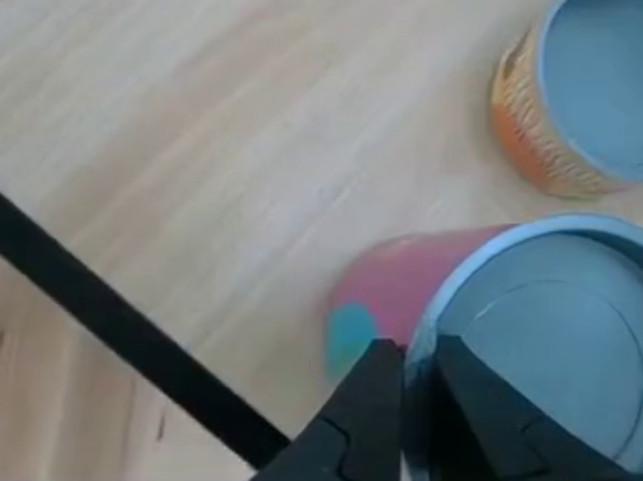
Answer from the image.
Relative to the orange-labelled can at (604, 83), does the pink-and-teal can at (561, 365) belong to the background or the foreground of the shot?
The foreground
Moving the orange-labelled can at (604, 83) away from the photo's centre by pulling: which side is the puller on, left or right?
Right
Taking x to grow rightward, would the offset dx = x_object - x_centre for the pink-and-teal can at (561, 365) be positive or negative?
Positive
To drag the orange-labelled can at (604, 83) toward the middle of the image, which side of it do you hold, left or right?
Left
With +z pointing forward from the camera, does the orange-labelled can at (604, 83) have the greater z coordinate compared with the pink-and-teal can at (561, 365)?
Yes
